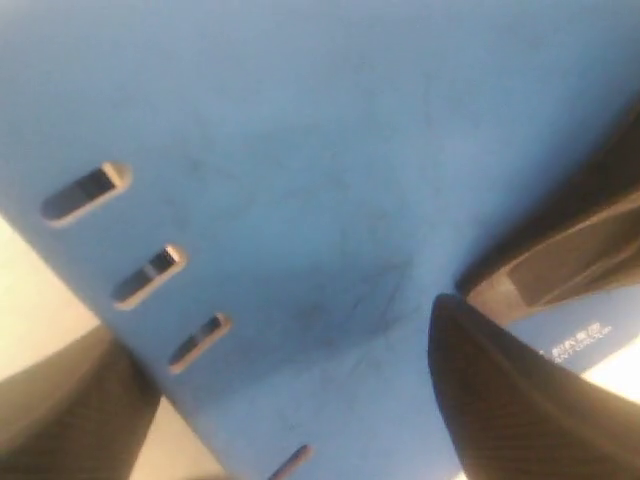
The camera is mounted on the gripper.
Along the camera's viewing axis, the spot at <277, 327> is 0.080 m out.
